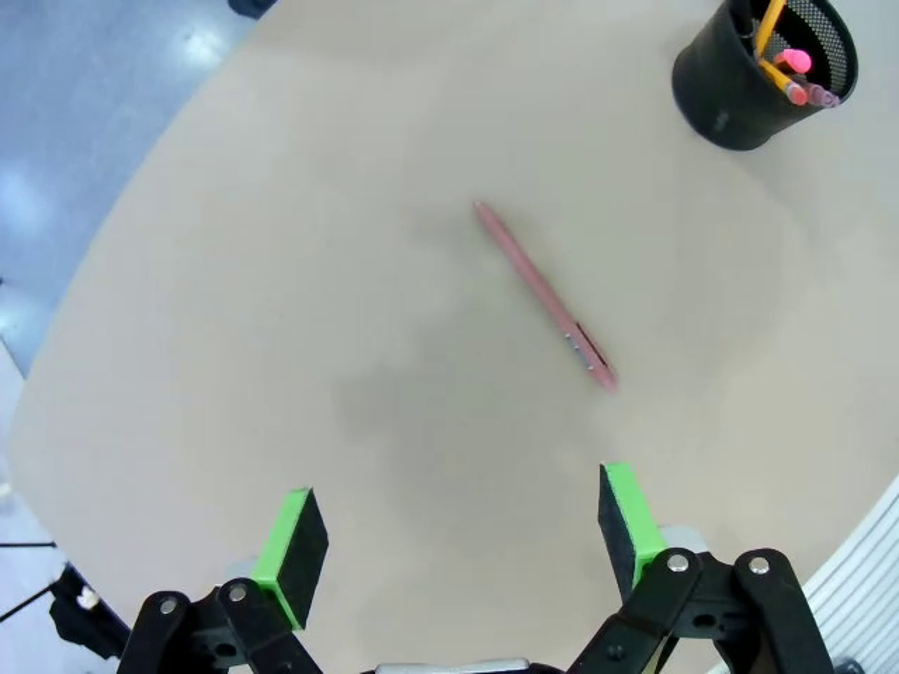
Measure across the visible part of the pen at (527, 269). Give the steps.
Real size ≈ 14.0 cm
Endpoints: (479, 203), (614, 388)
Size in the image = √((614 - 479)² + (388 - 203)²) = 229 px
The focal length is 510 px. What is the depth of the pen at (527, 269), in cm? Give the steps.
Distance from the camera = focal length · real size / size in the image = 510 · 14.0 / 229 = 31.2 cm
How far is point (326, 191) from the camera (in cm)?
31.1
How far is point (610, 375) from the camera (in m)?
0.30
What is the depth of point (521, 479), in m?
0.32
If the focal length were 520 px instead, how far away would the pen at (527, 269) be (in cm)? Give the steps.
Distance from the camera = focal length · real size / size in the image = 520 · 14.0 / 229 = 31.8 cm
